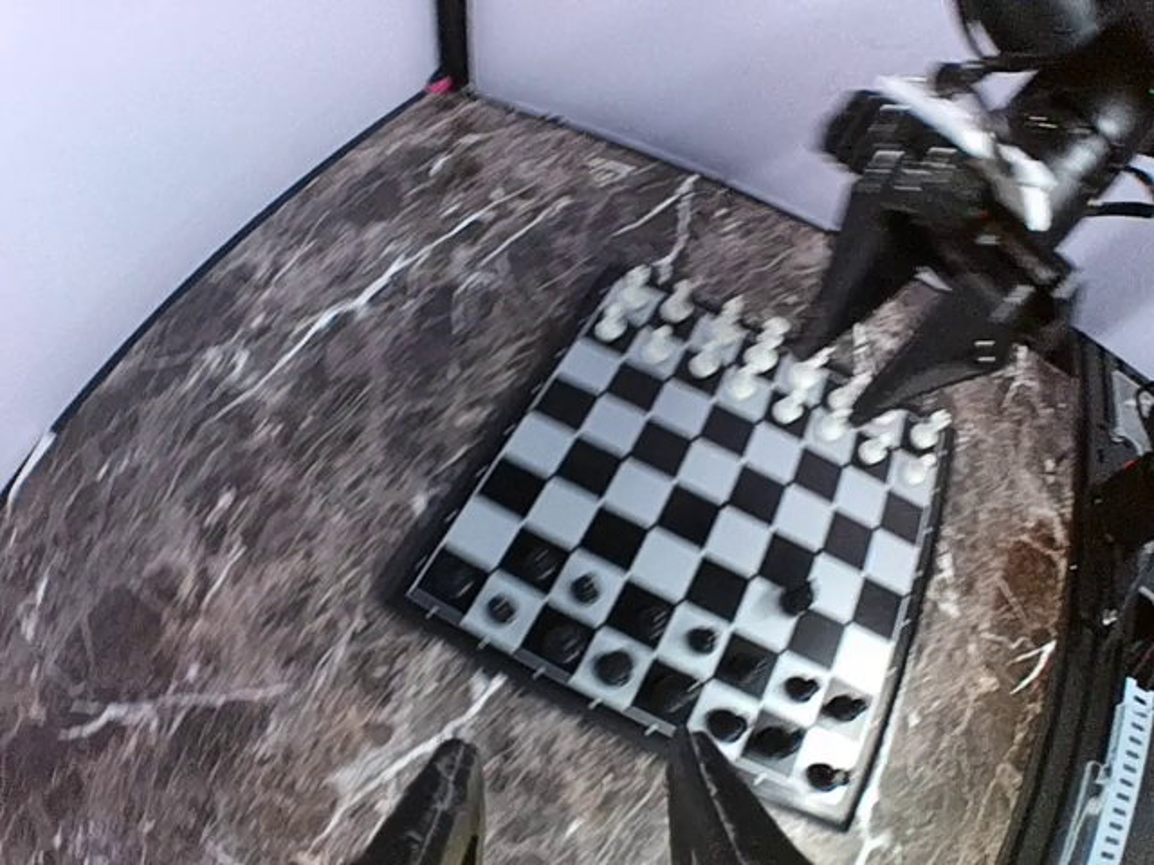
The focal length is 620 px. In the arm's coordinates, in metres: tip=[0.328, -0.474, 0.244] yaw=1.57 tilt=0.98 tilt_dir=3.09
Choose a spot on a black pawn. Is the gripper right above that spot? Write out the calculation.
Black pawn: pixel (799, 685)
Going straight down, the gripper lands at: (544, 774)
Gap right in the picture ≈ 0.133 m
Gap up in the picture ≈ 0.038 m
Picture right, in the arm's axes = (cos(yaw), sin(yaw)) = (cos(1.57), sin(1.57)) = (0.001, 1.000)
Picture up, in the arm's axes = (-sin(yaw), cos(yaw)) = (-1.000, 0.001)
Move = gap right × picture right + gap up × picture up = 0.133 × (0.001, 1.000) + 0.038 × (-1.000, 0.001) = (-0.038, 0.133) m
Goal = tip + move = (0.328, -0.474) + (-0.038, 0.133) = (0.290, -0.341) m
Distance to move = √((-0.038)² + 0.133²) = 0.138 m
Lined up (within 0.02 m)? 0.138 ≥ 0.02, so no
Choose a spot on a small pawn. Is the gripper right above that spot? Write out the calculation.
Small pawn: pixel (678, 305)
Going straight down, the gripper lands at: (544, 774)
Gap right in the picture ≈ 0.090 m
Gap up in the picture ≈ 0.286 m
Picture right, in the arm's axes = (cos(yaw), sin(yaw)) = (cos(1.57), sin(1.57)) = (0.001, 1.000)
Picture up, in the arm's axes = (-sin(yaw), cos(yaw)) = (-1.000, 0.001)
Move = gap right × picture right + gap up × picture up = 0.090 × (0.001, 1.000) + 0.286 × (-1.000, 0.001) = (-0.286, 0.090) m
Goal = tip + move = (0.328, -0.474) + (-0.286, 0.090) = (0.042, -0.384) m
Distance to move = √((-0.286)² + 0.090²) = 0.300 m
Lined up (within 0.02 m)? 0.300 ≥ 0.02, so no
